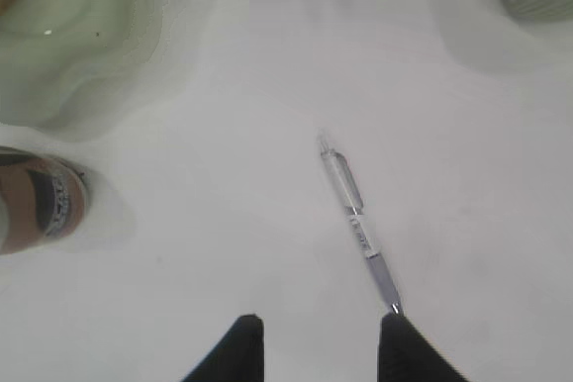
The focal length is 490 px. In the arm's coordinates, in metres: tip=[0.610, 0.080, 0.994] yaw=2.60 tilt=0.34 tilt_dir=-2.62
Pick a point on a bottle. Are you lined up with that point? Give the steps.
Bottle: at (41, 190)
Where the gripper would land: (263, 241)
Error right in the picture ≈ -0.118 m
Error up in the picture ≈ 0.037 m
Picture right, in the arm's axes = (cos(yaw), sin(yaw)) = (cos(2.60), sin(2.60)) = (-0.857, 0.516)
Picture up, in the arm's axes = (-sin(yaw), cos(yaw)) = (-0.516, -0.857)
Move = error right × picture right + error up × picture up = -0.118 × (-0.857, 0.516) + 0.037 × (-0.516, -0.857) = (0.082, -0.093) m
New position = tip + move = (0.610, 0.080) + (0.082, -0.093) = (0.692, -0.013) m
Distance to move = √(0.082² + (-0.093)²) = 0.124 m
Lined up (within 0.02 m)? 0.124 ≥ 0.02, so no
